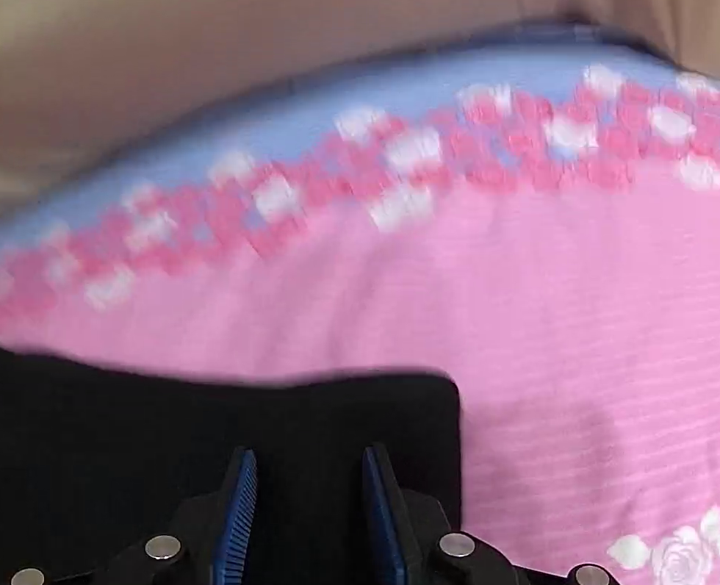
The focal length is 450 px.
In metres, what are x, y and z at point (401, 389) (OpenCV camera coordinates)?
(0.015, 0.033, 0.154)

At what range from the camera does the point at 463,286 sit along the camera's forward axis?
20.0cm

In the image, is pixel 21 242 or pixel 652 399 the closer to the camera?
pixel 652 399

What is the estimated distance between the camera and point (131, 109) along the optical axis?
348 mm

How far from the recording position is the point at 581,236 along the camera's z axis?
205mm

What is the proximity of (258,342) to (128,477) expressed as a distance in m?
0.09

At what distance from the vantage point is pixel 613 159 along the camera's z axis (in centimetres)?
23.9

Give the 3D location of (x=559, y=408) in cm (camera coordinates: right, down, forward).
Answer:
(7.4, 4.0, 15.2)

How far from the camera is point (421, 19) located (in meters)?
0.31

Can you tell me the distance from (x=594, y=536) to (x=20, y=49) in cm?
44.3

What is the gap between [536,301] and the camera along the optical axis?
0.19m

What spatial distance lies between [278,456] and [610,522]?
0.376 ft

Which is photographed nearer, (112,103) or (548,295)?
(548,295)

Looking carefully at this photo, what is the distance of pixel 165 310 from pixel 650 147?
31.6 cm

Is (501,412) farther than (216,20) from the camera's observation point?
No

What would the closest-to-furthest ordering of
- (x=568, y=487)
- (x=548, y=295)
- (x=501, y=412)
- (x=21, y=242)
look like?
(x=568, y=487), (x=501, y=412), (x=548, y=295), (x=21, y=242)

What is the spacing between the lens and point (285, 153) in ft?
1.04

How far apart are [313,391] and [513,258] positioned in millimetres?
113

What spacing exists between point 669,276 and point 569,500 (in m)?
0.12

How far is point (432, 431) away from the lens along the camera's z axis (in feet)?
0.47

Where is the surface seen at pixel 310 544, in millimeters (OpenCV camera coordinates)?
(-13, 73, 117)

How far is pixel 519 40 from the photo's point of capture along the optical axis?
338 millimetres

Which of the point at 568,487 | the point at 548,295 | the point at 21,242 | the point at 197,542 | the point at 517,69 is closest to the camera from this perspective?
the point at 197,542
